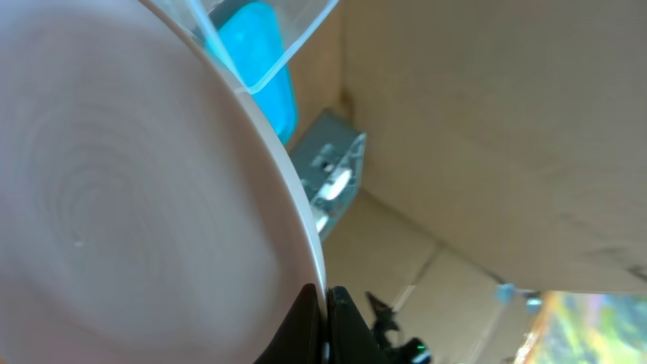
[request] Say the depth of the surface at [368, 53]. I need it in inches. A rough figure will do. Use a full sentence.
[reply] The camera sees the surface at [368, 53] at a depth of 23 inches.
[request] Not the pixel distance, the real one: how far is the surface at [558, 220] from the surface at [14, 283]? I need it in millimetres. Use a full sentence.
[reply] As the crow flies, the surface at [558, 220] to the surface at [14, 283] is 779 millimetres.
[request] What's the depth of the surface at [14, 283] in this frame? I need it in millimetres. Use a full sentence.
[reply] The estimated depth of the surface at [14, 283] from the camera is 135 millimetres.
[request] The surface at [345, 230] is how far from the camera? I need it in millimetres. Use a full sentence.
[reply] Measured from the camera, the surface at [345, 230] is 1232 millimetres away.
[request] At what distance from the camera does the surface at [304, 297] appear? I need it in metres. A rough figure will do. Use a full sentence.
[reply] From the lens, the surface at [304, 297] is about 0.08 metres away.
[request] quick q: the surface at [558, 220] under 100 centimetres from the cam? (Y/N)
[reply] Y.
